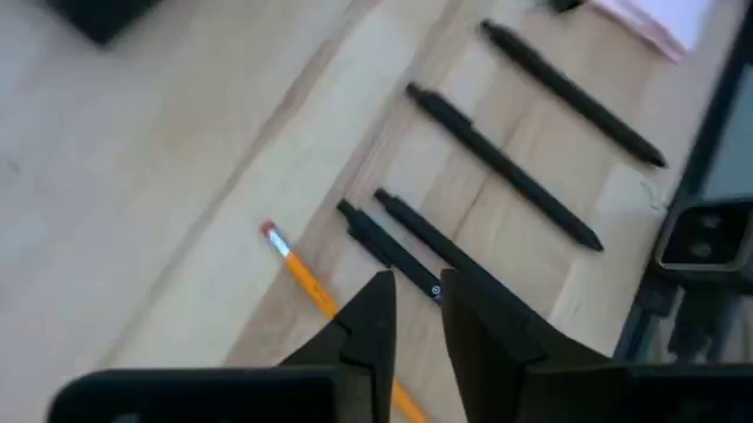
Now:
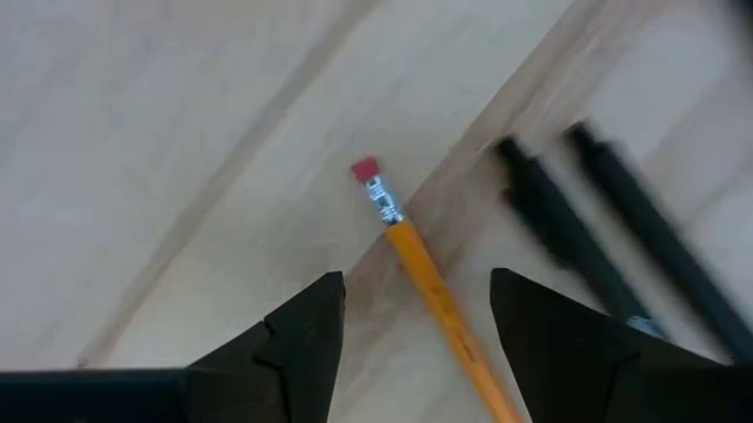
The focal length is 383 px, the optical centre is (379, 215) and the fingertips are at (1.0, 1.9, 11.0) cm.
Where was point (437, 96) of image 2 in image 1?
[302, 186]
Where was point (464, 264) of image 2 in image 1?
[335, 276]
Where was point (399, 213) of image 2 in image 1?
[290, 250]
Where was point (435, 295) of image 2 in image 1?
[319, 294]
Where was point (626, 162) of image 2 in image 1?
[410, 206]
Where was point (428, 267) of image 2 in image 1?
[312, 278]
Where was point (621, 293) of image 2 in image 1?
[425, 277]
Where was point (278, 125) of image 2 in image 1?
[216, 211]
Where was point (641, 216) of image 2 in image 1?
[428, 235]
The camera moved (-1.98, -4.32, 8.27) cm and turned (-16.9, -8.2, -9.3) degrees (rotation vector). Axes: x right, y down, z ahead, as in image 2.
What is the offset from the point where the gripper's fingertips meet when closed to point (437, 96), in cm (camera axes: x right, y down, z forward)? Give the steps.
In image 1: (302, 186)
Lens distortion: small
Without the rotation = (302, 186) rotated by (16.9, 8.2, 9.3) degrees = (370, 60)
Disparity in x = 370 - 437 = -67 px
Pixels from centre = 370 - 379 = -9 px
Depth = (focal length · move right - pixels from centre · move ahead) / disparity = (383 · (-1.98) - (-9) · 8.27) / (-67) = (-758.34 - (-74.43)) / (-67) = -683.91 / (-67) = 10.2 cm
Right of the camera = (x - centre x) · depth / focal length = (437 - 379) · 10.2 / 383 = 1.5 cm
Down from the camera = (y - centre y) · depth / focal length = (96 - 215) · 10.2 / 383 = -3.2 cm
Offset = (right, down, depth) - fingertips = (1.5, -3.2, 10.2) - (1.0, 1.9, 11.0) = (0.5, -5.1, -0.8) cm
Between the fingers? no
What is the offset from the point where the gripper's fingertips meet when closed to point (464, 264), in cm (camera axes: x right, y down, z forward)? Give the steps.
In image 1: (335, 276)
Lens distortion: small
Without the rotation = (335, 276) rotated by (16.9, 8.2, 9.3) degrees = (390, 159)
Disparity in y = 159 - 264 = -105 px
Pixels from centre = 159 - 215 = -56 px
Depth = (focal length · move down - pixels from centre · move ahead) / disparity = (383 · (-4.32) - (-56) · 8.27) / (-105) = (-1654.56 - (-463.12)) / (-105) = -1191.44 / (-105) = 11.3 cm
Right of the camera = (x - centre x) · depth / focal length = (464 - 379) · 11.3 / 383 = 2.5 cm
Down from the camera = (y - centre y) · depth / focal length = (264 - 215) · 11.3 / 383 = 1.4 cm
Offset = (right, down, depth) - fingertips = (2.5, 1.4, 11.3) - (1.0, 1.9, 11.0) = (1.5, -0.5, 0.3) cm
Between the fingers? yes
